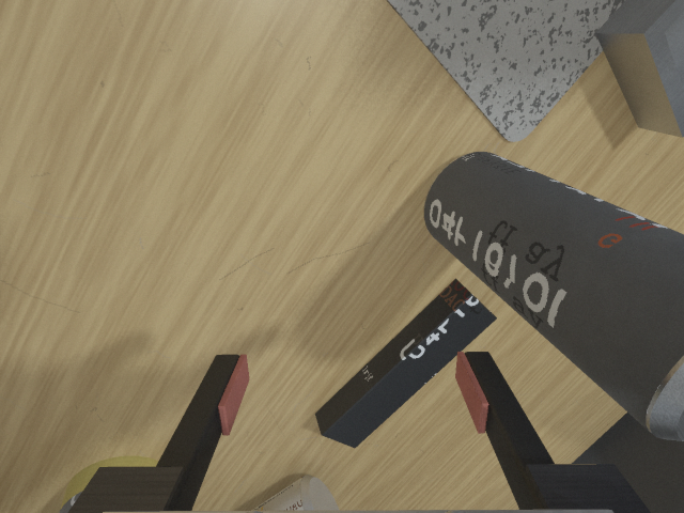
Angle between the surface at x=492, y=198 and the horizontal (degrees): 90
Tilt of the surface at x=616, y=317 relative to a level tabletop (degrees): 90
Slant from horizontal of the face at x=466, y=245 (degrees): 90
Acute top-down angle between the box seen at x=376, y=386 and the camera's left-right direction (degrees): 44
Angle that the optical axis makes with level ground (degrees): 56
